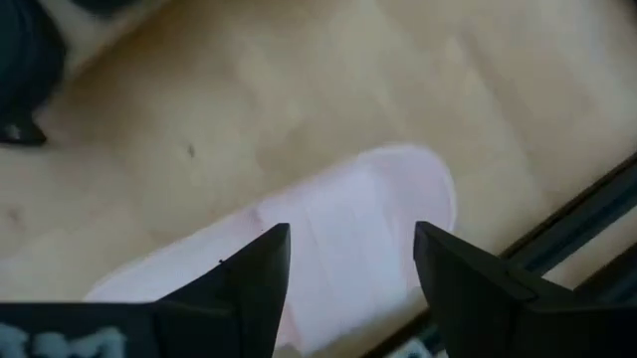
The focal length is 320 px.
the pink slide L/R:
Right
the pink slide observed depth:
8.6 inches
